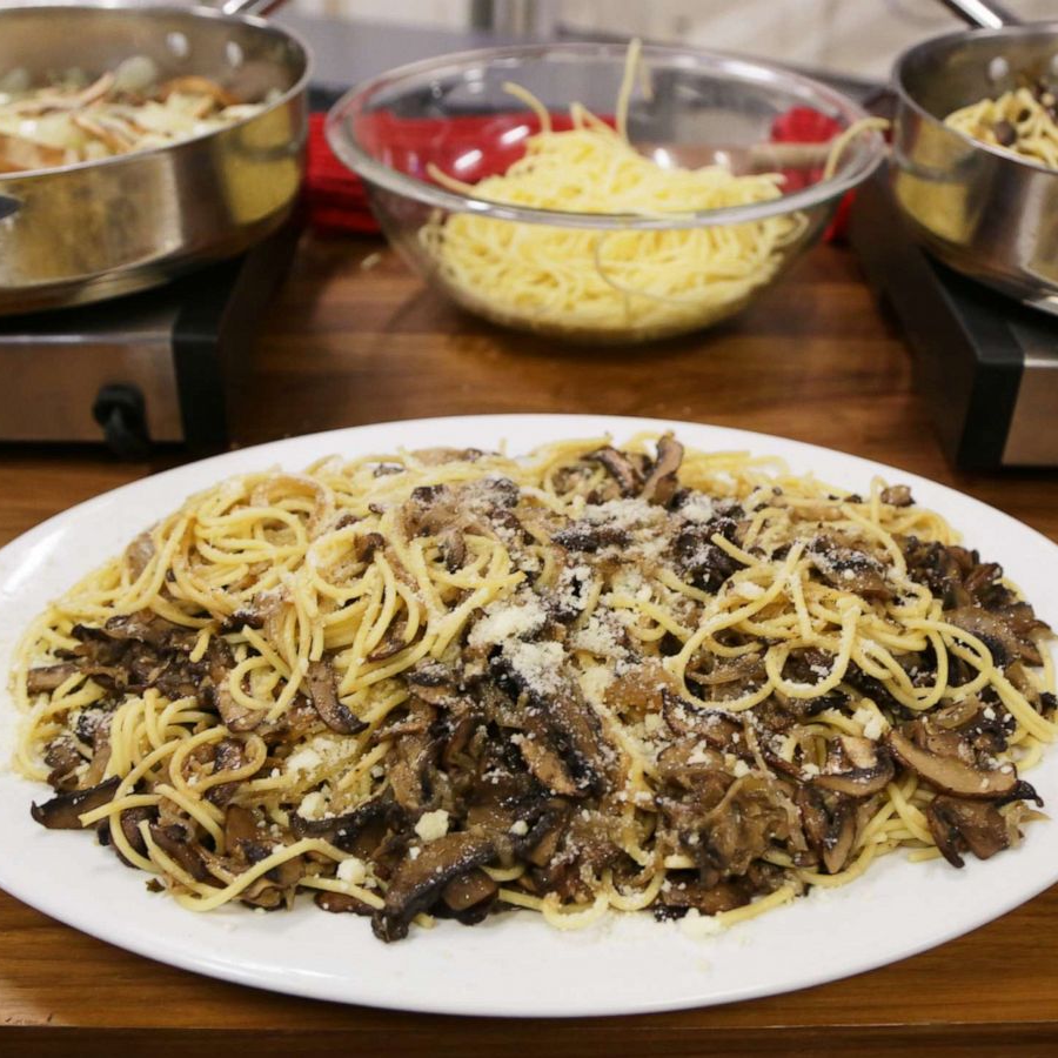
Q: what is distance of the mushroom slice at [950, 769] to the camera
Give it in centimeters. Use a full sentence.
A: The distance from the camera to the mushroom slice at [950, 769] is 55.6 cm.
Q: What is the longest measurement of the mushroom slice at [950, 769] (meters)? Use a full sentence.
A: Tip to tip, the mushroom slice at [950, 769] measures about 0.044 m.
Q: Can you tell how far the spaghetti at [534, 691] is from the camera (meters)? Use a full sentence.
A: Along the camera's viewing axis, the spaghetti at [534, 691] is 0.558 m out.
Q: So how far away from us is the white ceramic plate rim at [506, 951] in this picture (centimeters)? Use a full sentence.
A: In this image, the depth of the white ceramic plate rim at [506, 951] is roughly 51.1 cm.
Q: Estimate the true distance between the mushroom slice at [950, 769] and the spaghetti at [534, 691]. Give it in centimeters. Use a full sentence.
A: The mushroom slice at [950, 769] and the spaghetti at [534, 691] sit about 13.6 cm from each other.
